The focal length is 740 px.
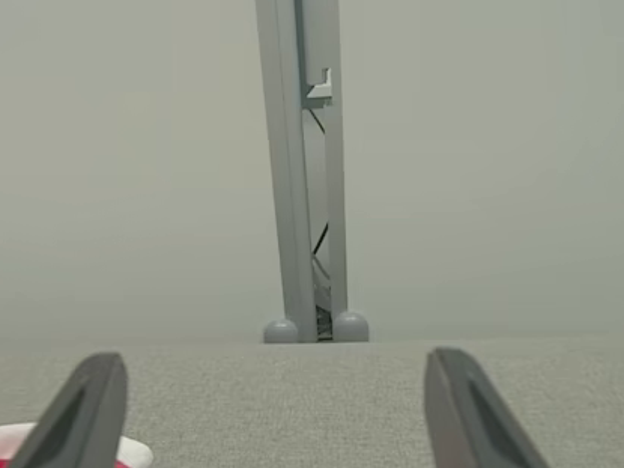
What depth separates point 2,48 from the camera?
0.719 meters

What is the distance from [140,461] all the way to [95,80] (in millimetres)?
479

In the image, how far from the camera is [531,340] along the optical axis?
0.518 metres

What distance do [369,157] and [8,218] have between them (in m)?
0.385

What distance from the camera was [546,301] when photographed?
802mm

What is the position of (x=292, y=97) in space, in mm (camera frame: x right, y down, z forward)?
(-21, -131, 739)

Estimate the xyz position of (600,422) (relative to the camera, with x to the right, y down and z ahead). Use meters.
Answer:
(0.154, 0.102, 0.400)

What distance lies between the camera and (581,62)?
0.715m

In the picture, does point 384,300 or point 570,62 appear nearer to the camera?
point 570,62

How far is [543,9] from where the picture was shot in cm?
70.1

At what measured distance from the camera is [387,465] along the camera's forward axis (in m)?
0.367

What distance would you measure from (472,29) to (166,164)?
320mm

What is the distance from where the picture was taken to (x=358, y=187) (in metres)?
0.771

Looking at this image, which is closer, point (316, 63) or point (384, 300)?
point (316, 63)

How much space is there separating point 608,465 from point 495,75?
0.445m

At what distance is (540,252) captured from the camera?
0.784 metres

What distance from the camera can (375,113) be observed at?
0.744 m

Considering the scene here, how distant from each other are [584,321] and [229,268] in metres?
0.385

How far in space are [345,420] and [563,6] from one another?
1.537 ft

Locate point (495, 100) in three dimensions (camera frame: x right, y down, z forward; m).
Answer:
(0.172, -0.124, 0.731)
